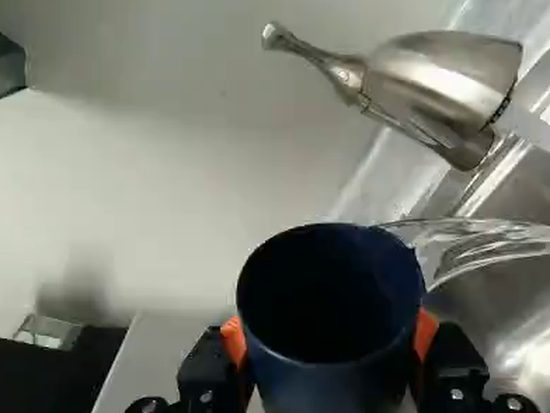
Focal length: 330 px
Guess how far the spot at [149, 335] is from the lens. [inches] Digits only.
22.2
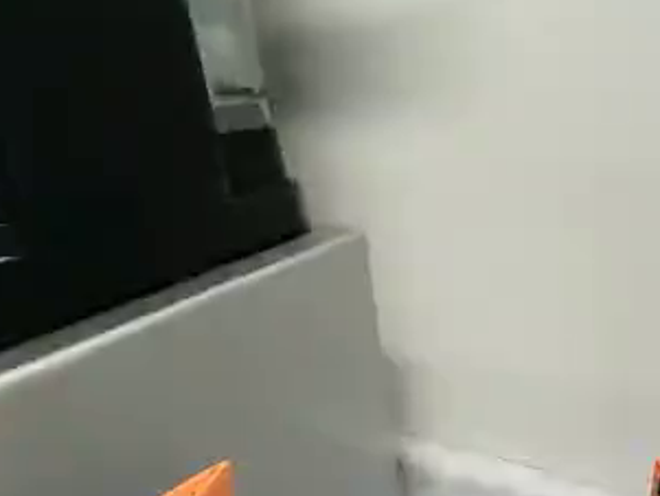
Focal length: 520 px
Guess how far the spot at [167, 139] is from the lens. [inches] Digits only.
11.9
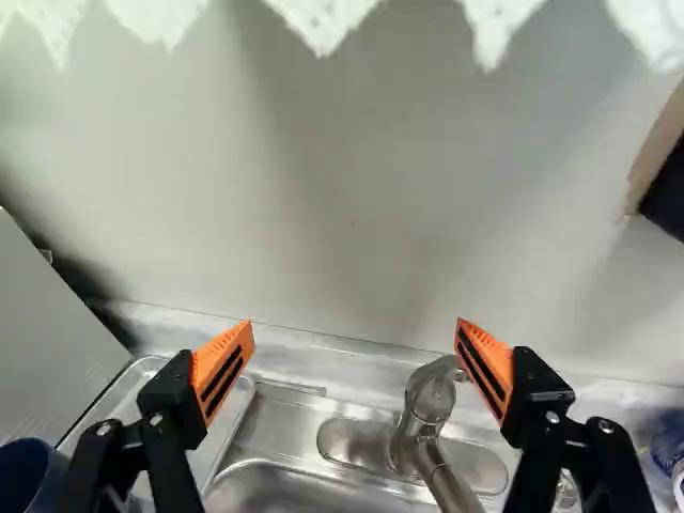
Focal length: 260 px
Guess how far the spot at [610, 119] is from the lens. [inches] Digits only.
7.1
